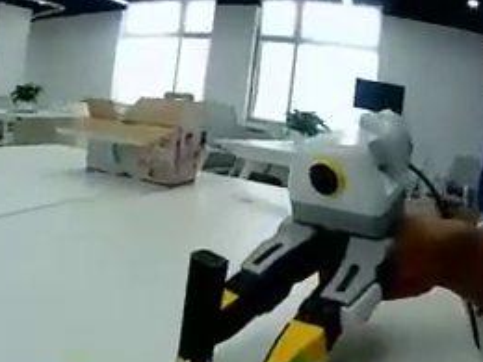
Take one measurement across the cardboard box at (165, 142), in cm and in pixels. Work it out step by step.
True span ~ 27.6 cm
Endpoints: (88, 142), (207, 142)
Apparent span = 207 - 88 = 119 px
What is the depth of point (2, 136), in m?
3.75
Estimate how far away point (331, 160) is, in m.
0.24
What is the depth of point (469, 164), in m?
3.86
